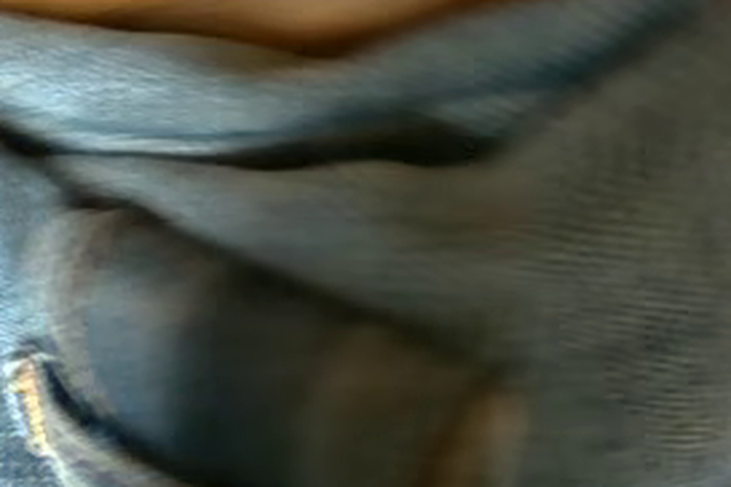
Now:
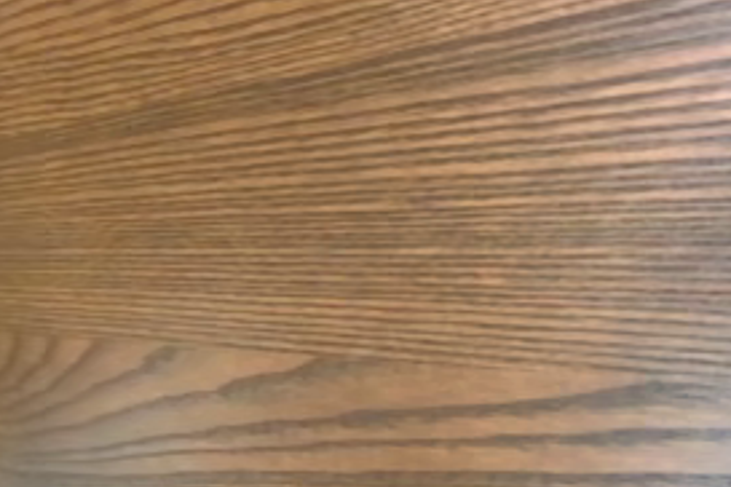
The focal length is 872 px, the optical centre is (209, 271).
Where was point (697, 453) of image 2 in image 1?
out of view
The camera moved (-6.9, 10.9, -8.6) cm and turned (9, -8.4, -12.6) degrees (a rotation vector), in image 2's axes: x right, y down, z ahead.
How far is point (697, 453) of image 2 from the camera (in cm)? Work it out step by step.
In image 1: out of view, so can't triangulate
Depth by eye ≈ 21.1 cm
